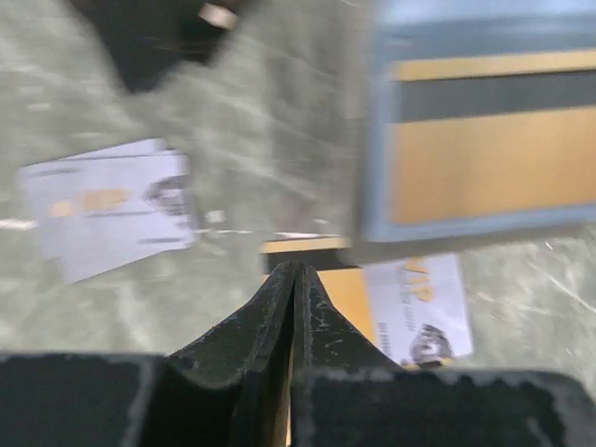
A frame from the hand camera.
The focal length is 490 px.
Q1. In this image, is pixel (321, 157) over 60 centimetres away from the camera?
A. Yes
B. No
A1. B.

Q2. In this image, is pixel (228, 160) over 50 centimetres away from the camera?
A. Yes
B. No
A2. B.

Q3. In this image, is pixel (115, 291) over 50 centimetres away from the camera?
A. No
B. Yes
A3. A.

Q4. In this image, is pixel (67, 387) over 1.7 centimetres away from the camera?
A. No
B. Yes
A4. B.

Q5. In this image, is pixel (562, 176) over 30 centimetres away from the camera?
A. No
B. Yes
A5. A.

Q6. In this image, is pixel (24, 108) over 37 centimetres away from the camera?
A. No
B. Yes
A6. A.

